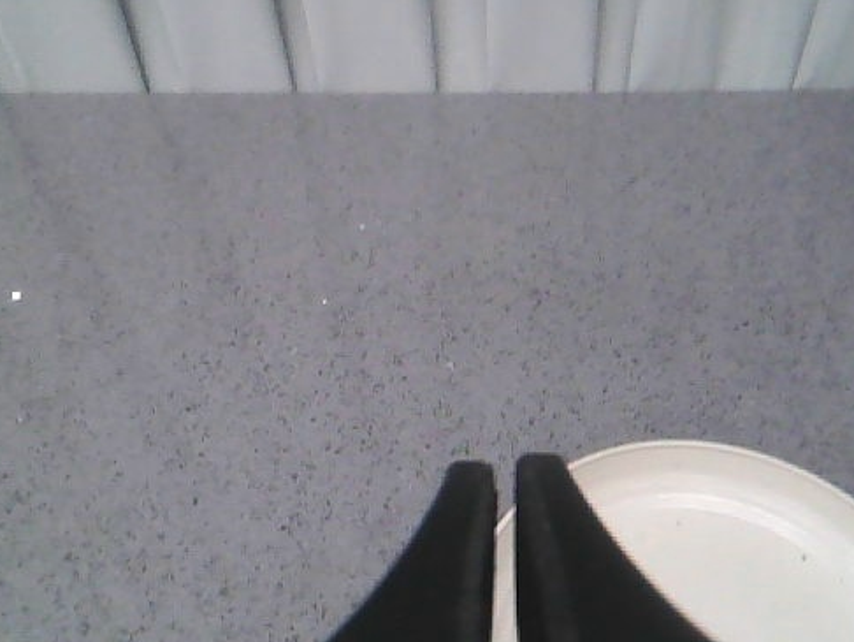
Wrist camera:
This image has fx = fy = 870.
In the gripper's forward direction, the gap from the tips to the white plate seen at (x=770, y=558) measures 8.3 in.
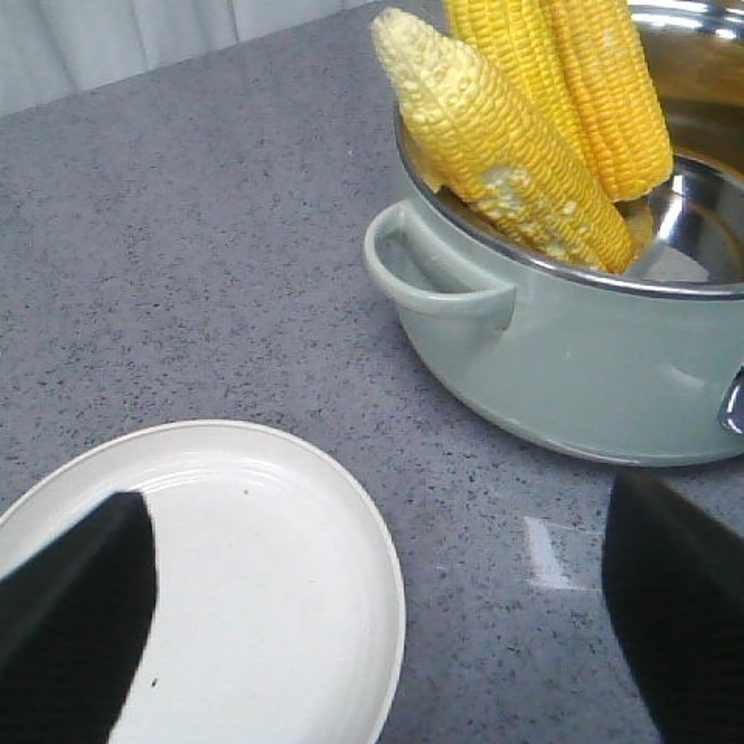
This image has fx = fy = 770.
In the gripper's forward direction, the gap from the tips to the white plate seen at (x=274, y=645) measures 6.3 in.
